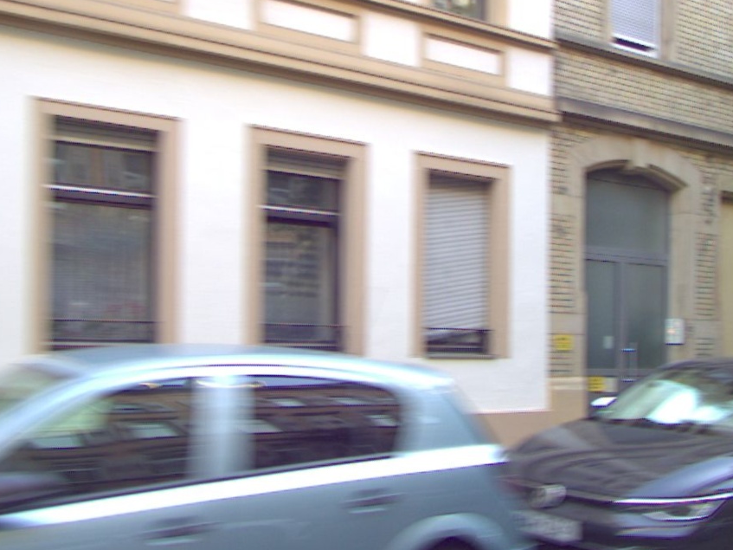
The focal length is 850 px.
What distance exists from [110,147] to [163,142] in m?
0.50

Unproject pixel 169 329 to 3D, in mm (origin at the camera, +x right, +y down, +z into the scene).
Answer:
(-1901, 507, 8078)

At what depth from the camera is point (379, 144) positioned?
9.60 meters

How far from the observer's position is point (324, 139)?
9.23 m

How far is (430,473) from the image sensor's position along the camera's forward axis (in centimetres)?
368

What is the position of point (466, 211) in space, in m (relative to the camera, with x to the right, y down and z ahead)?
(1.19, -0.73, 10.53)

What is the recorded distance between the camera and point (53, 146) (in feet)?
27.3

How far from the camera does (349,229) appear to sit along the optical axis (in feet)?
30.6

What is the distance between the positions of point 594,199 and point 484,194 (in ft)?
6.70

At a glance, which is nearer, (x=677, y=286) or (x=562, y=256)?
(x=562, y=256)

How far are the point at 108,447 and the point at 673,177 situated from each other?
34.2 ft

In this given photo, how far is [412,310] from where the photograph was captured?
9.78m

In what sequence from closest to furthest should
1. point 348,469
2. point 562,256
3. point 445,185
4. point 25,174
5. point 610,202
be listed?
point 348,469, point 25,174, point 445,185, point 562,256, point 610,202

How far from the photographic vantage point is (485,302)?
34.6ft

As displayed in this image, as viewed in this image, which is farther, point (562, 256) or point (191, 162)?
point (562, 256)

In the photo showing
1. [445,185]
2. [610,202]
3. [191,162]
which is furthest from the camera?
[610,202]

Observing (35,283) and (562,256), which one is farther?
(562,256)

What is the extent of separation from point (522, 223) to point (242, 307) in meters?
4.00

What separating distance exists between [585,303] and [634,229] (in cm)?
213

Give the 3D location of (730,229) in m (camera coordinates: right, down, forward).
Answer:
(5.52, -0.64, 13.49)

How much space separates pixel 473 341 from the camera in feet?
34.4

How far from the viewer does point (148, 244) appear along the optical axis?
8215 millimetres

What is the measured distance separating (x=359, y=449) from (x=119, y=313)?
18.3 ft
